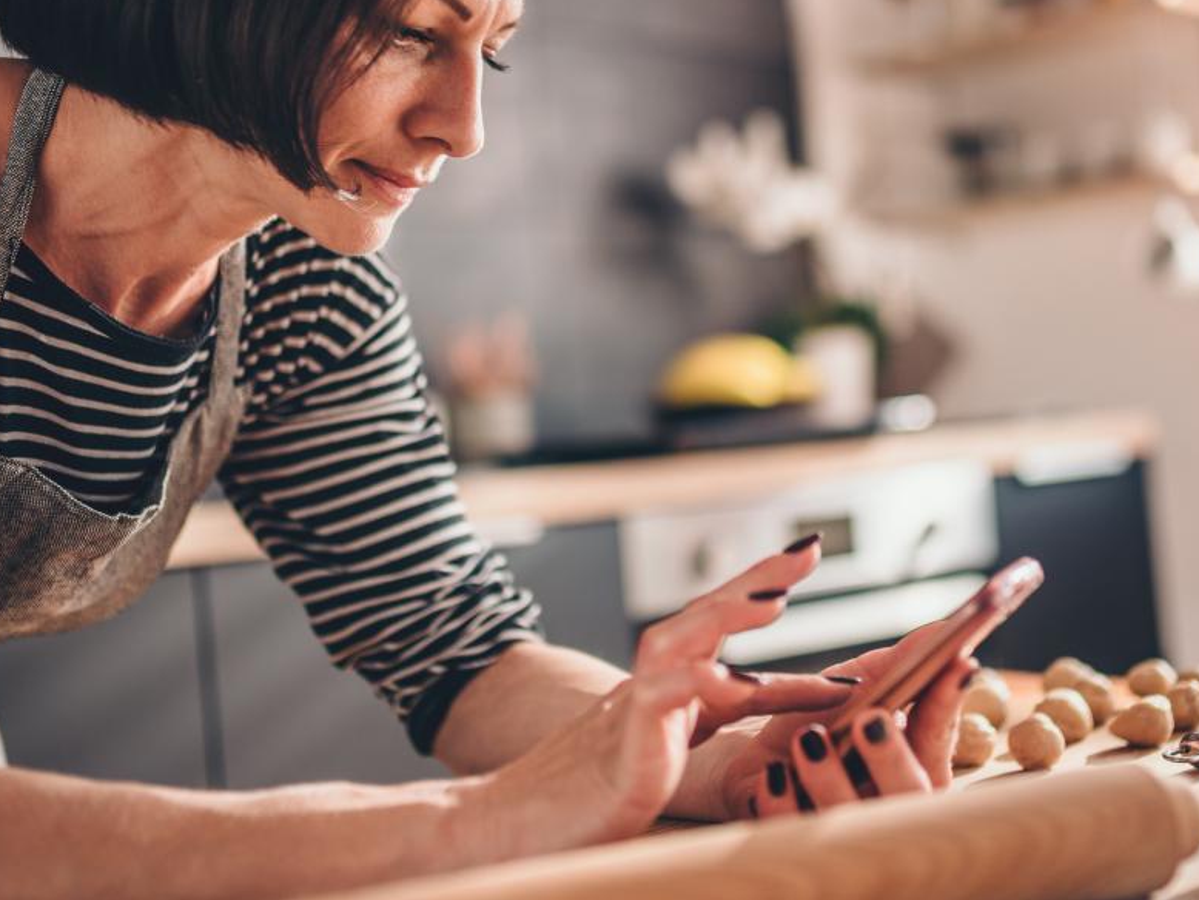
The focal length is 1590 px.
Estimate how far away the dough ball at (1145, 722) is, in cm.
87.0
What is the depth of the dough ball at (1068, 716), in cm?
90.1
